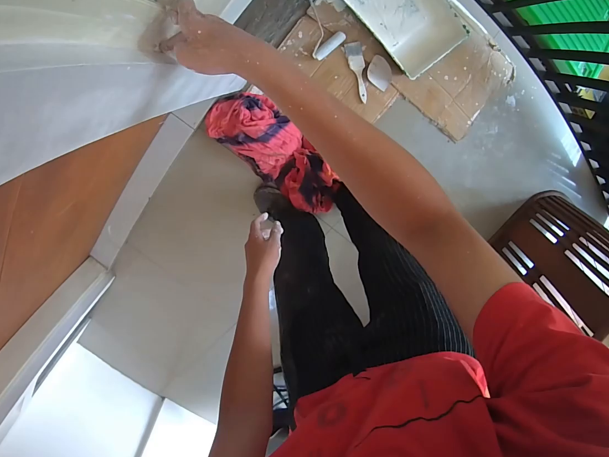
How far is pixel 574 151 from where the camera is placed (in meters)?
1.09

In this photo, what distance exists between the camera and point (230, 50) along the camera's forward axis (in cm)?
26.7

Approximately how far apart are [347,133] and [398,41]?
844 millimetres

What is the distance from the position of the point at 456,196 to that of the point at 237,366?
1.07 m

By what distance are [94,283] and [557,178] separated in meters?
2.03

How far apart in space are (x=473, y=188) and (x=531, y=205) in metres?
0.32

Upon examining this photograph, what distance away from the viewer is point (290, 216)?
1107 millimetres

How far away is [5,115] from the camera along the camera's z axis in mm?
127

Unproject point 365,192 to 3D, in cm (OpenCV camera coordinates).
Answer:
(5.7, -3.3, 31.5)

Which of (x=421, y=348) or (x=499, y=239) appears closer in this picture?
(x=421, y=348)

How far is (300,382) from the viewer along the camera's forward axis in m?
0.53

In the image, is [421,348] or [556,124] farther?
[556,124]

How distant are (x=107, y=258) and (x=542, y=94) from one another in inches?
73.49

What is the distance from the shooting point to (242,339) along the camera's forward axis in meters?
0.46

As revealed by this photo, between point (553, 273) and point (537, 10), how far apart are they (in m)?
0.88

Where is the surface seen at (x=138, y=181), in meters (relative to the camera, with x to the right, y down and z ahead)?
(-0.589, -0.164, 1.103)

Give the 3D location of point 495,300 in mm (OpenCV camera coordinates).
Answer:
(140, 53, 216)

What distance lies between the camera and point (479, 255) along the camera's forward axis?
245 millimetres

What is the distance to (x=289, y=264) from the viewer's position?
858mm

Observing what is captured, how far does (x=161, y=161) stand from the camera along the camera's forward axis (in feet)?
3.56
